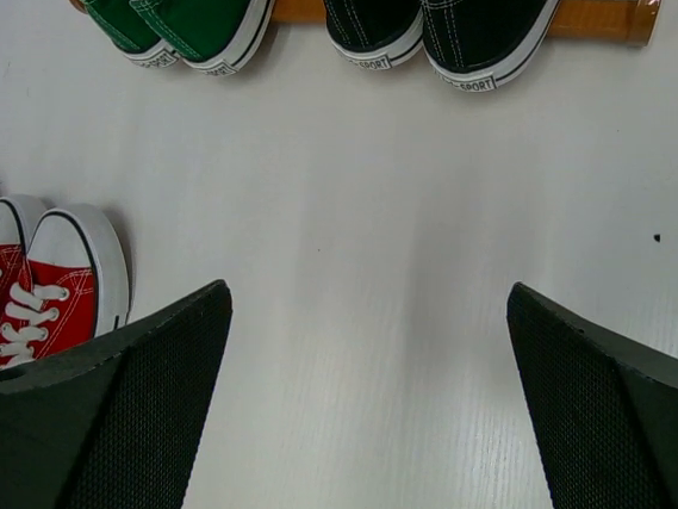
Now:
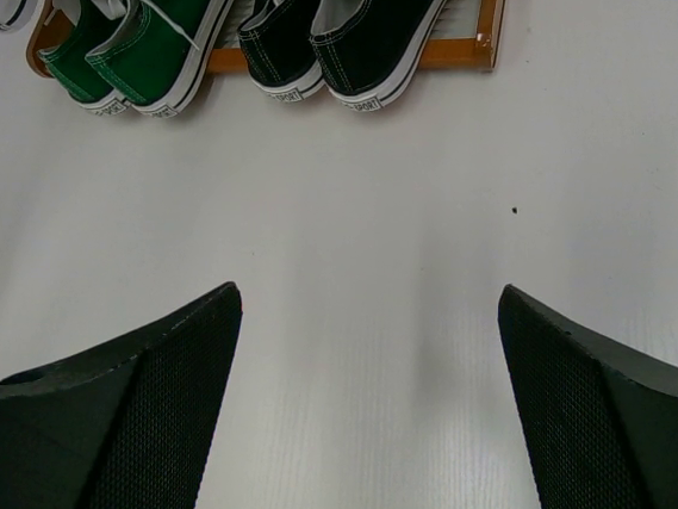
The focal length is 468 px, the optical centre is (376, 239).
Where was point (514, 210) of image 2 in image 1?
[656, 236]
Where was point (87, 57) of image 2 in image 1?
[132, 2]
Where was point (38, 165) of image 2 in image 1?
[80, 117]
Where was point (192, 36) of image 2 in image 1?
out of view
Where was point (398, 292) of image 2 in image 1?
[495, 322]
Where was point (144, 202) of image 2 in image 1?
[195, 173]
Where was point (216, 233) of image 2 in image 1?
[276, 220]
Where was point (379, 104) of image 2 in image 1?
[493, 84]
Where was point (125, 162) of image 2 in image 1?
[174, 124]
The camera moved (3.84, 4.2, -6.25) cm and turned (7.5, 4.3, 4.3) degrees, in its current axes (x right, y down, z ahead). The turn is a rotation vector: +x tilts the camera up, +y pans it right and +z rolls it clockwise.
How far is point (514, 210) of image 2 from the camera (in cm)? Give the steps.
Match in image 1: (656, 236)
Lens distortion: small
Corrected for the turn = (656, 236) rotated by (-7.5, -4.3, -4.3) degrees = (613, 277)
Parallax in x = 613 - 514 = 99 px
Pixels from centre = 613 - 376 = 237 px
Depth = (focal length * move right - pixels from centre * move ahead) / parallax = (468 * 3.84 - 237 * (-6.25)) / 99 = (1797.12 - (-1481.25)) / 99 = 3278.37 / 99 = 33.1 cm
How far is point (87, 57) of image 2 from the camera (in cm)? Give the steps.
Match in image 1: (132, 2)
Lens distortion: small
Corrected for the turn = (132, 2) rotated by (-7.5, -4.3, -4.3) degrees = (85, 86)
Parallax in y = 86 - 57 = 29 px
Pixels from centre = 86 - 239 = -153 px
Depth = (focal length * move down - pixels from centre * move ahead) / parallax = (468 * 4.2 - (-153) * (-6.25)) / 29 = (1965.6 - 956.25) / 29 = 1009.35 / 29 = 34.8 cm
